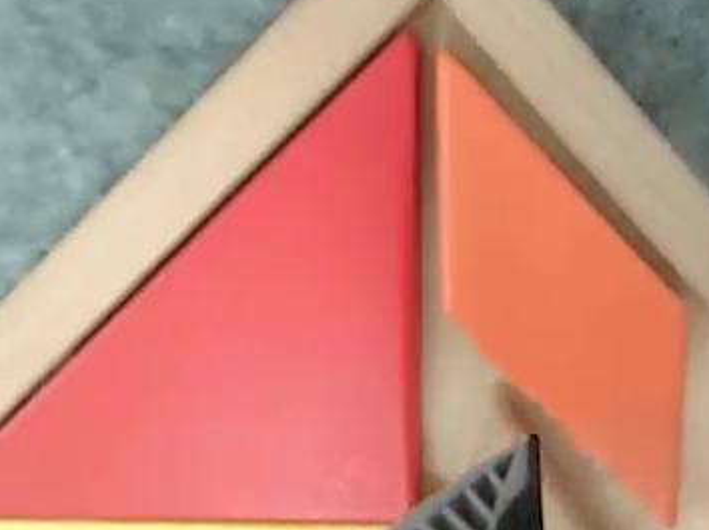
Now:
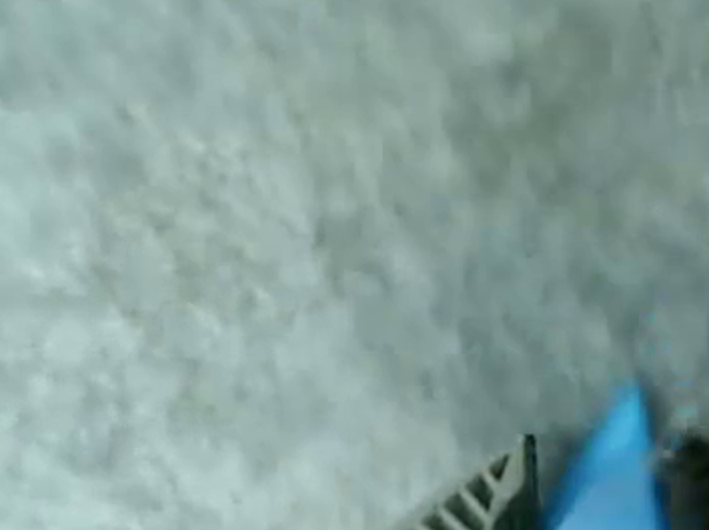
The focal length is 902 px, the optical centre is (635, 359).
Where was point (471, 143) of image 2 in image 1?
out of view
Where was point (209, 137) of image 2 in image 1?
out of view
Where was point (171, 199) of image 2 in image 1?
out of view
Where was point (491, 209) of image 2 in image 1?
out of view
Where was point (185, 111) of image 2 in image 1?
out of view
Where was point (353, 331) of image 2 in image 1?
out of view
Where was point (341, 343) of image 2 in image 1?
out of view
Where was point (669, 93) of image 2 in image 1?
out of view
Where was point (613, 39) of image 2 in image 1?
out of view
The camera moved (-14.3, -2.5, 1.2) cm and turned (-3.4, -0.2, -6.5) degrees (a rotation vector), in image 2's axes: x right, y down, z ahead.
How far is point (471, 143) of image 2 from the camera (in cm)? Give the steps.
Match in image 1: out of view, so can't triangulate
Depth ≈ 10.3 cm
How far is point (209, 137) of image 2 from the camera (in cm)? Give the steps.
Match in image 1: out of view, so can't triangulate
Depth ≈ 10.3 cm
